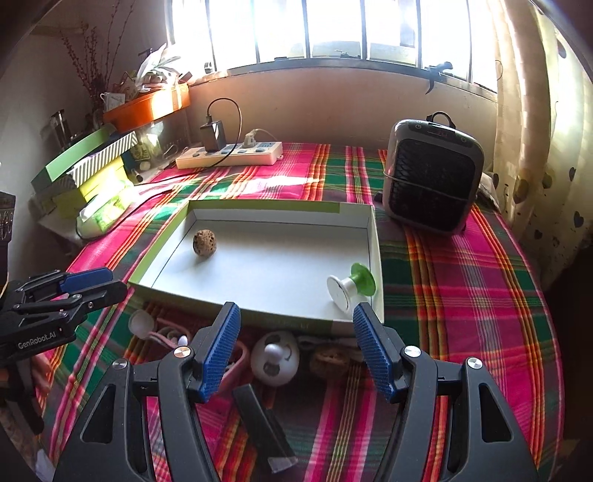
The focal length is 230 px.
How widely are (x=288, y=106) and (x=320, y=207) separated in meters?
0.42

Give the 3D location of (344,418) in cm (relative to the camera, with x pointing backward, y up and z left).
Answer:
(-12.9, -12.3, -3.6)

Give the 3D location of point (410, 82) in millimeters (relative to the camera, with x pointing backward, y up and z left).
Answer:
(-380, 393, -273)

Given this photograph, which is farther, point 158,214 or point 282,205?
point 158,214

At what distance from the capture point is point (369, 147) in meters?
0.53

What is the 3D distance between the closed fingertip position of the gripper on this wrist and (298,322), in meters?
0.04

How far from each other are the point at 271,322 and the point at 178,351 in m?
0.10

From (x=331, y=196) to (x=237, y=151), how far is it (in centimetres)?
24.7

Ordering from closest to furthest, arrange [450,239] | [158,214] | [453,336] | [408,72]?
1. [453,336]
2. [450,239]
3. [158,214]
4. [408,72]

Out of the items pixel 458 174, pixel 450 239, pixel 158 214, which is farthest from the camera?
pixel 158 214

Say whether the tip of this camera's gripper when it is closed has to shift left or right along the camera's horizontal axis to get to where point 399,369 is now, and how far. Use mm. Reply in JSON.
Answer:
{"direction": "right", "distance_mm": 36}

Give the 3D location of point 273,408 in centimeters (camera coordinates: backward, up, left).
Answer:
(-13.9, -11.9, 1.6)

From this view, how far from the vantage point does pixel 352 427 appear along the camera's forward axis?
0.12 meters

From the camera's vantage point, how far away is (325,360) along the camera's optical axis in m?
0.14

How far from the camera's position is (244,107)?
0.54m

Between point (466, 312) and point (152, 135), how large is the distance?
736mm

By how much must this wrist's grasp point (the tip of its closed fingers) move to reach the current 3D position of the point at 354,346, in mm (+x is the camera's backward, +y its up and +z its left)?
(-28, -37, -44)

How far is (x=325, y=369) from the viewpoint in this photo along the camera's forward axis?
143 millimetres

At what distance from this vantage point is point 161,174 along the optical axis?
0.48 metres

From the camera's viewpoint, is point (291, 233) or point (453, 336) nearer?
point (453, 336)

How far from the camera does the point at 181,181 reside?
42.6 cm

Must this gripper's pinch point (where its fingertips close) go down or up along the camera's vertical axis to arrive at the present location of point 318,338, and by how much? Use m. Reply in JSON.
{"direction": "down", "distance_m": 0.034}

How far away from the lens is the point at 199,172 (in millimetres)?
445

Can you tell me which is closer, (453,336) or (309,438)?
(309,438)

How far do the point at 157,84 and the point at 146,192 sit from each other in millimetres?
294

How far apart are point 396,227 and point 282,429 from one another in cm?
25.3

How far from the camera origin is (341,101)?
1.545ft
